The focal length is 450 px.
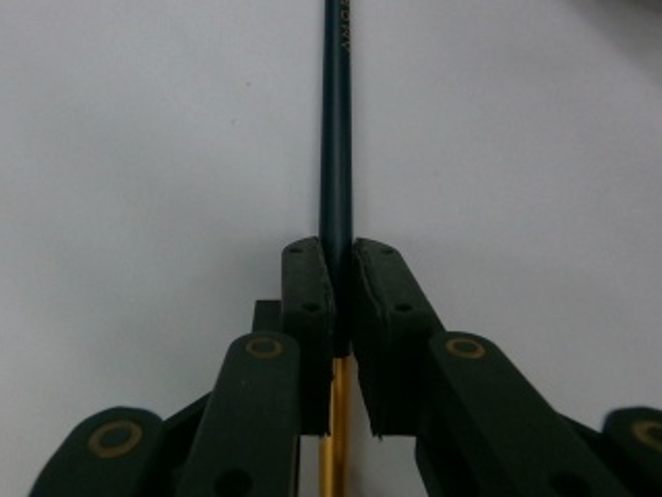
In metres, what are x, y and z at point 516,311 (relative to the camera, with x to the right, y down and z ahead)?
(0.044, 0.015, 0.112)

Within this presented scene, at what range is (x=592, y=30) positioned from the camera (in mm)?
114

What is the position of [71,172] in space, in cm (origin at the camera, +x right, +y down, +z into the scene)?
(-6.3, -1.8, 10.4)

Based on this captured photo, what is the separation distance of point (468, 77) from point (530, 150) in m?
0.023

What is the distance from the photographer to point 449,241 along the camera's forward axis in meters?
0.111

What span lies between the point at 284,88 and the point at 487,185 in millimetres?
54

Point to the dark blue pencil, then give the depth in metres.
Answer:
(336,125), 0.105 metres

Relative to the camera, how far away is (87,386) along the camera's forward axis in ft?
0.341

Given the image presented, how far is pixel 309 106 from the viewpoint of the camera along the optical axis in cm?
10.8

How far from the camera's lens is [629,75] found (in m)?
0.115

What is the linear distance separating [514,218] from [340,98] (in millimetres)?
51

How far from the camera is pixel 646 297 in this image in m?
0.115

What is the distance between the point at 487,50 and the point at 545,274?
0.056 meters

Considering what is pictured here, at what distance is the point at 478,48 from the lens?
0.366 feet

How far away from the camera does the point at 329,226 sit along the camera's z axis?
9.7 centimetres
